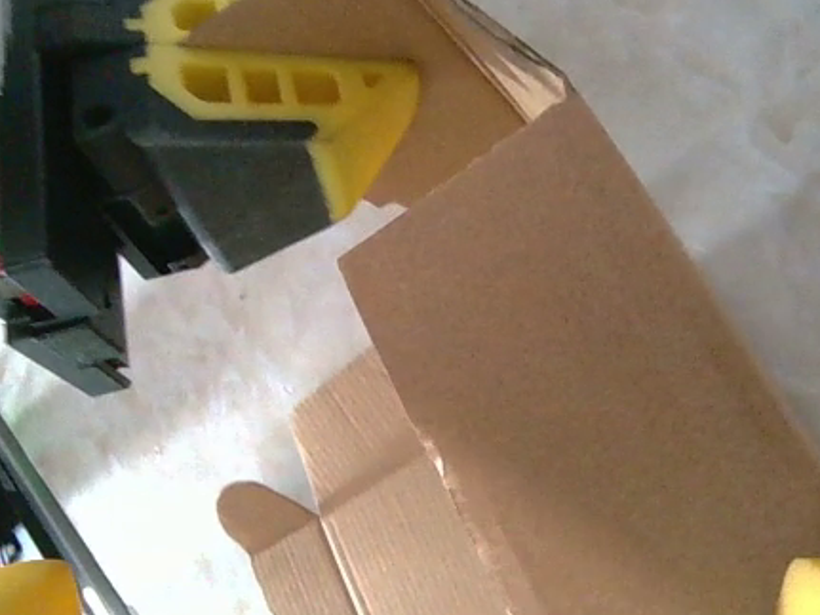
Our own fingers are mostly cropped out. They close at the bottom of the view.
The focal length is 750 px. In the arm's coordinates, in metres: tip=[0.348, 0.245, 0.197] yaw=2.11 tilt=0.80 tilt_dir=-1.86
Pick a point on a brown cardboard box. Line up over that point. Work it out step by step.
Brown cardboard box: at (571, 494)
Going straight down, the gripper lands at: (520, 564)
Offset right in the picture ≈ 0.008 m
Offset up in the picture ≈ 0.011 m
Picture right, in the arm's axes = (cos(yaw), sin(yaw)) = (cos(2.11), sin(2.11)) = (-0.513, 0.858)
Picture up, in the arm's axes = (-sin(yaw), cos(yaw)) = (-0.858, -0.513)
Move = offset right × picture right + offset up × picture up = 0.008 × (-0.513, 0.858) + 0.011 × (-0.858, -0.513) = (-0.014, 0.001) m
Target = tip + move = (0.348, 0.245) + (-0.014, 0.001) = (0.334, 0.246) m
Length of the move = √((-0.014)² + 0.001²) = 0.014 m
Lined up before moving (within 0.02 m)? 0.014 < 0.02, so yes
